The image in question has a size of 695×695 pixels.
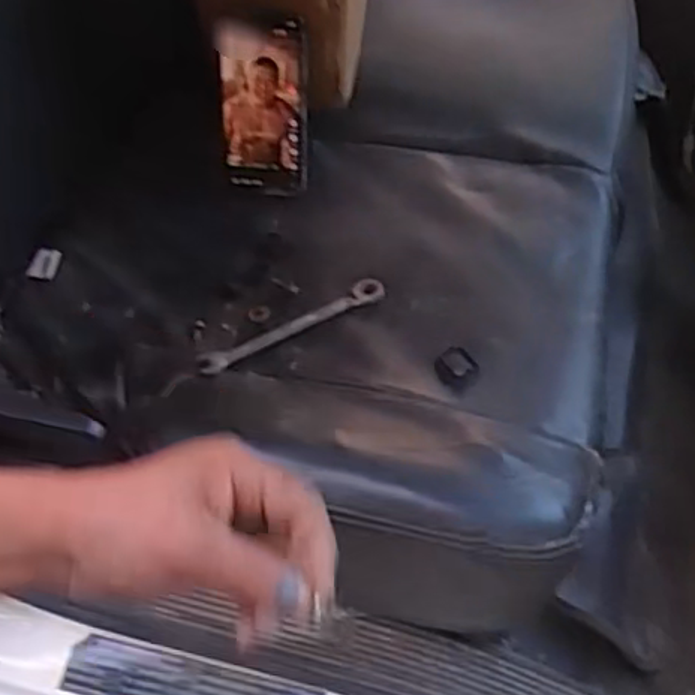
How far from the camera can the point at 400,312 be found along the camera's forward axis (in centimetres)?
67.9

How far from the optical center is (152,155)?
77.0 centimetres

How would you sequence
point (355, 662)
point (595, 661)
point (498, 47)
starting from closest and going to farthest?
point (355, 662) → point (595, 661) → point (498, 47)

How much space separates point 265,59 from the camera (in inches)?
28.69

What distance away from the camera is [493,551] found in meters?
0.55

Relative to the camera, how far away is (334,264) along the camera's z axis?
715 millimetres

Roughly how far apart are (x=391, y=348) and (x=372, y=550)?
158 mm

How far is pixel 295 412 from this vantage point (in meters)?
0.61

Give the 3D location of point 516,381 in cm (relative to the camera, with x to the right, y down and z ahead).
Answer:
(12.4, 2.4, 62.7)

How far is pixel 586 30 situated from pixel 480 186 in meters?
0.27

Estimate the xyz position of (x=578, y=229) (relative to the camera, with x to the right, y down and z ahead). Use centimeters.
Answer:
(19.9, -10.2, 73.3)

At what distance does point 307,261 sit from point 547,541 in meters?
0.30

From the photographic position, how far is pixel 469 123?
825 mm

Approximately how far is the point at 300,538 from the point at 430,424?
0.18m

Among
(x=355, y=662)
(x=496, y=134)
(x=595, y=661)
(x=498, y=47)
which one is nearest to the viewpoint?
(x=355, y=662)

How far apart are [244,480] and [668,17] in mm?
873

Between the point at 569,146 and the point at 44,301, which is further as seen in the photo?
the point at 569,146

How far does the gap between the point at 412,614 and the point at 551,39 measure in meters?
0.62

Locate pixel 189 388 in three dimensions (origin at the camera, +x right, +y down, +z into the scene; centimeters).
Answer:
(-11.8, 3.0, 63.6)

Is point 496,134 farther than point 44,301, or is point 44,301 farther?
point 496,134

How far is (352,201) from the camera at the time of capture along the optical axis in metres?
0.79

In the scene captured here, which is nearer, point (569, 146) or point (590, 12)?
point (569, 146)

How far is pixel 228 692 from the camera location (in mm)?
667
